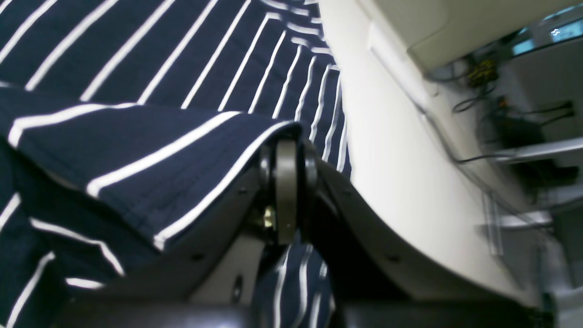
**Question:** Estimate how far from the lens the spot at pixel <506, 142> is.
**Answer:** 46.1 inches

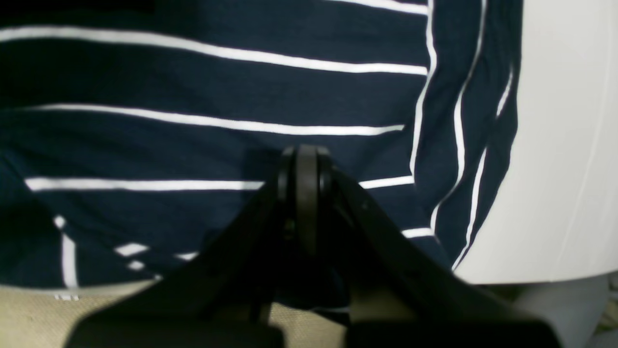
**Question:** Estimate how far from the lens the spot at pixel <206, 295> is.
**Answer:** 2.0 inches

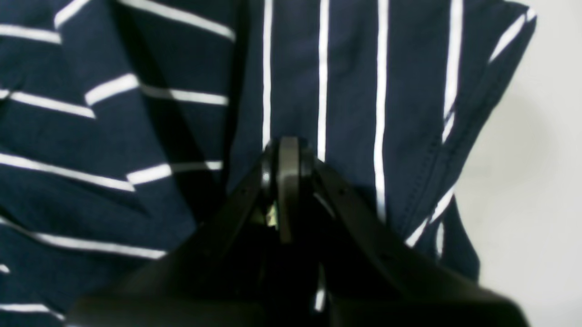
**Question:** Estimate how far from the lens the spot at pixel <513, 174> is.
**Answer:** 6.1 inches

